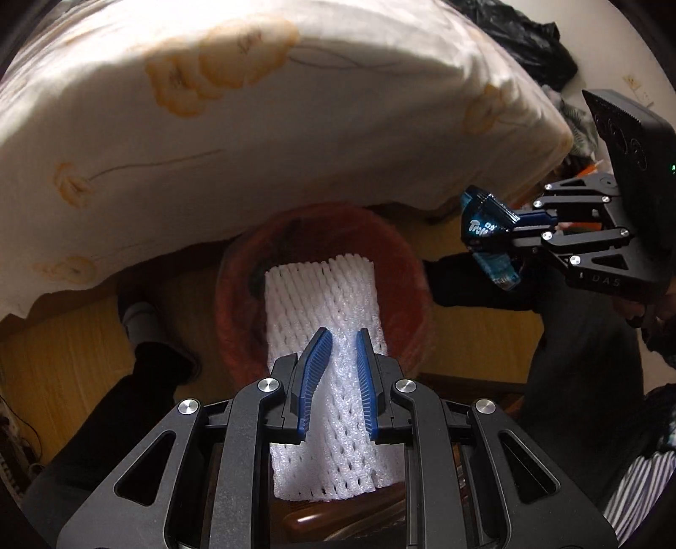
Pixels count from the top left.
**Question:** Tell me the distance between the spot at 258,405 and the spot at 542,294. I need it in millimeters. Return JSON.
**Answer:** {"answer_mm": 394}

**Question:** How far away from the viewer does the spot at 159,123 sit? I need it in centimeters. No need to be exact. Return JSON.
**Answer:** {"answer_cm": 11}

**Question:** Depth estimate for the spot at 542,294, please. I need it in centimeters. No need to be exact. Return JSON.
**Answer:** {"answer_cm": 29}

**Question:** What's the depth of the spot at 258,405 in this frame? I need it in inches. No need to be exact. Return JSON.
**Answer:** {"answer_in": 3}

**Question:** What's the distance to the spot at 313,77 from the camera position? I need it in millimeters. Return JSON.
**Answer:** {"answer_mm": 126}

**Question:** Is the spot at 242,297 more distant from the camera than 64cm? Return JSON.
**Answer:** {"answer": false}

